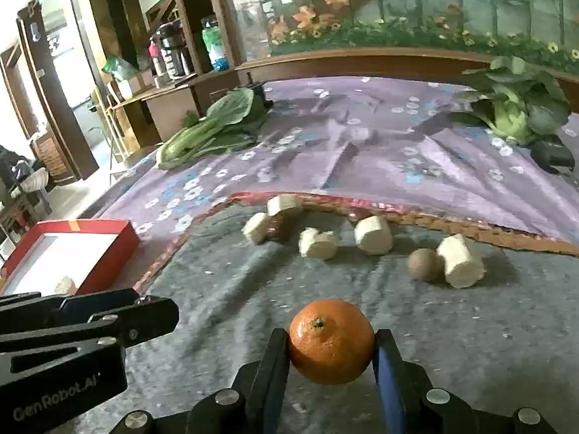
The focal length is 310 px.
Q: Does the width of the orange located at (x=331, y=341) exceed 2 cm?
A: Yep
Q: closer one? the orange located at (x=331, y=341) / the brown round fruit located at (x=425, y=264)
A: The orange
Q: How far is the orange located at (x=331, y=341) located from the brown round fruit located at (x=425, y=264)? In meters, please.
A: 0.115 m
